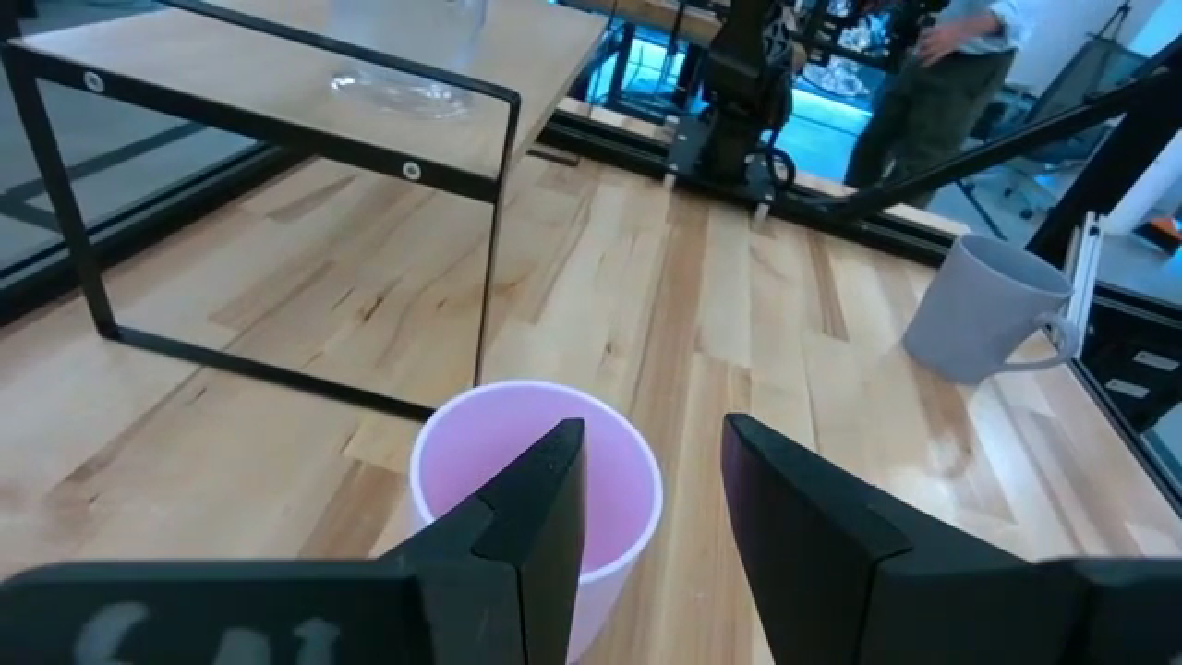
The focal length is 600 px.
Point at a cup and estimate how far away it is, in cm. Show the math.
Pixel: (1000, 292)
Endpoints: (971, 382), (1035, 255)
Size in pixels = √((1035 − 971)² + (382 − 255)²) = 142 px
Real size ≈ 11.5 cm
Distance from the camera = focal length × real size ÷ size in pixels = 600 × 11.5 ÷ 142 = 48.6 cm
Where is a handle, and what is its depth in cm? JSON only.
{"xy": [1068, 338], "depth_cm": 44.3}
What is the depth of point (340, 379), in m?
0.34
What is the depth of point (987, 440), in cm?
44.8
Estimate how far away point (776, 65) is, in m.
0.57
